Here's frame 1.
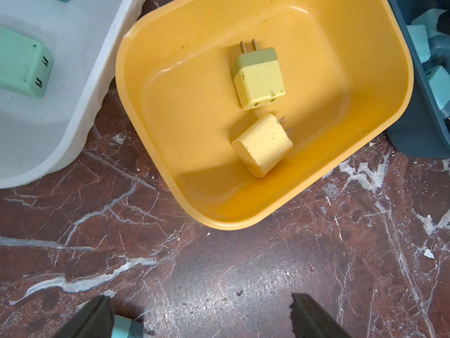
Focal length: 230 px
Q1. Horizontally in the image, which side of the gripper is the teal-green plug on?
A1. left

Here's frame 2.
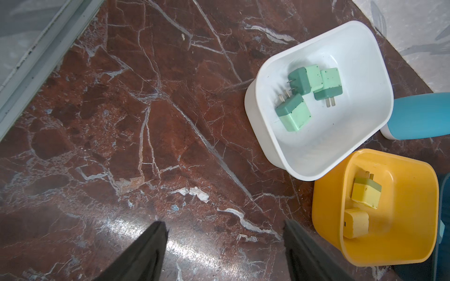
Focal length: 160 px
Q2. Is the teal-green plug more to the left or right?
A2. right

